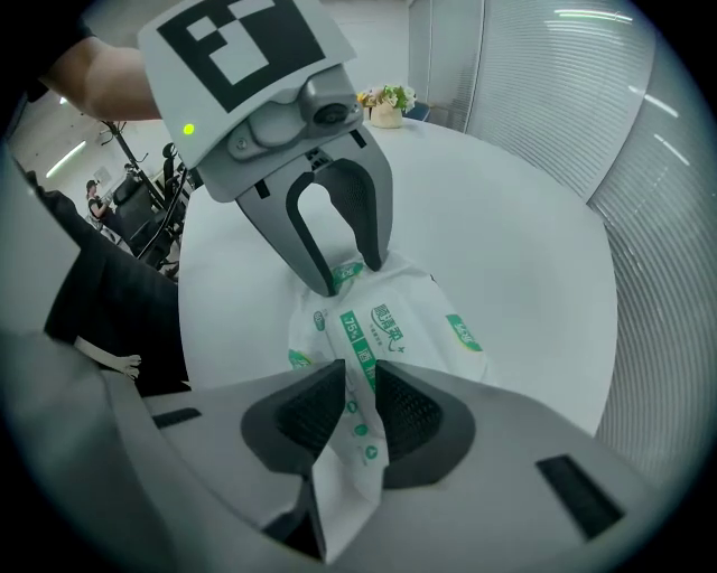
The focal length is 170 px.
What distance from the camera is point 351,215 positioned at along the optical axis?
0.466 feet

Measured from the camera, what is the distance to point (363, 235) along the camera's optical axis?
139mm

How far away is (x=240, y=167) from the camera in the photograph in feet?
0.236

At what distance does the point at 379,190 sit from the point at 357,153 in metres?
0.031

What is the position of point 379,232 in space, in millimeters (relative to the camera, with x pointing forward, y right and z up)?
(130, 15, 40)

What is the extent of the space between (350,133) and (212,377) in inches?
10.23

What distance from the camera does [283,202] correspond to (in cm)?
9.2

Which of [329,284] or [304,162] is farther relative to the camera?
[329,284]

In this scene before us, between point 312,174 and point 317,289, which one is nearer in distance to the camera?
point 312,174

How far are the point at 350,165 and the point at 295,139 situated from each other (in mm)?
42

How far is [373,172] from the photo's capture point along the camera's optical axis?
11.0 centimetres

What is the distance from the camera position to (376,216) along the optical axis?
0.124 metres

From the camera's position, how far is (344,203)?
0.462ft

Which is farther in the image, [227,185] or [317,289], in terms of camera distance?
[317,289]

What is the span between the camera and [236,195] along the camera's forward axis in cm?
7.8

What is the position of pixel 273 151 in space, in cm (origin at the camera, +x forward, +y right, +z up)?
(7.6, -4.9, 7.5)

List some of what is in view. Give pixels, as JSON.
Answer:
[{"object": "pack", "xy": [392, 326]}]

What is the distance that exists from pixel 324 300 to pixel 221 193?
0.336ft
